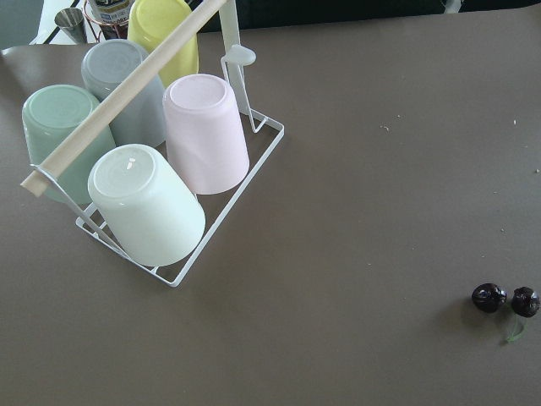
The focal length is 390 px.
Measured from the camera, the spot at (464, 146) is 48.1 cm away.
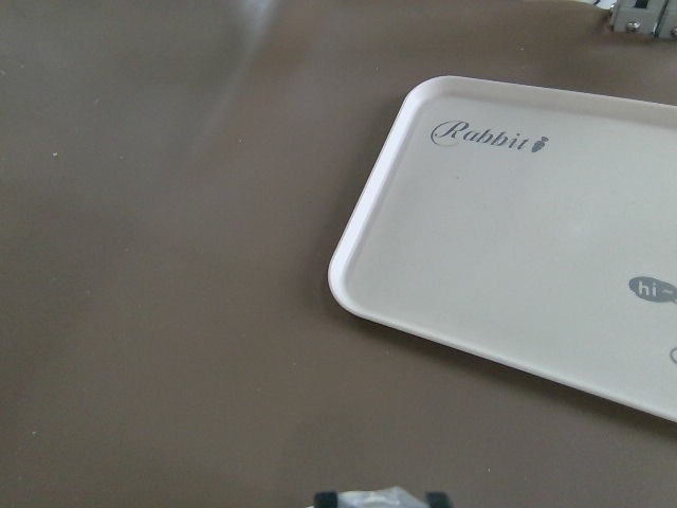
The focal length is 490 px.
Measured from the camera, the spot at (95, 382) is 34.6 cm away.
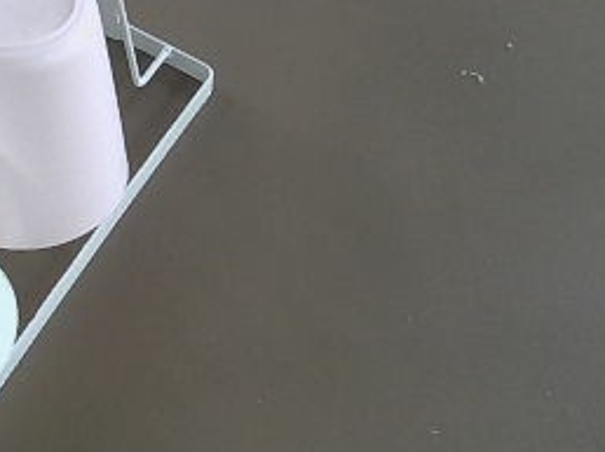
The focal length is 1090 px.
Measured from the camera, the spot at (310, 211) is 50.1 cm away.
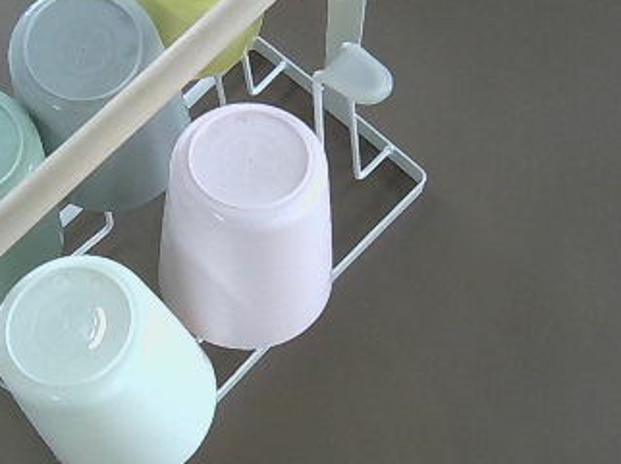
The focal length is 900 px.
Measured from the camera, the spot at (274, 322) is 35.9 cm away.
